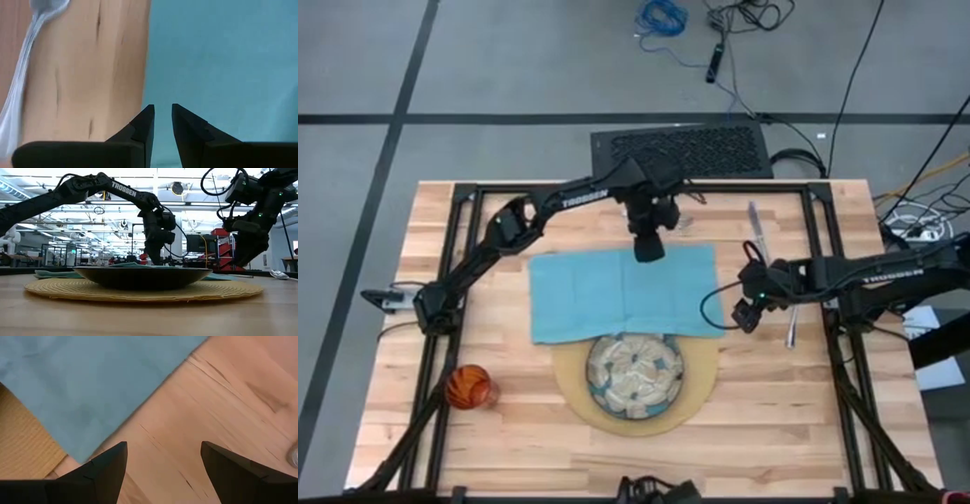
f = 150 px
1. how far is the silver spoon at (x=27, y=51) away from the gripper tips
About 11.0 cm straight-line.
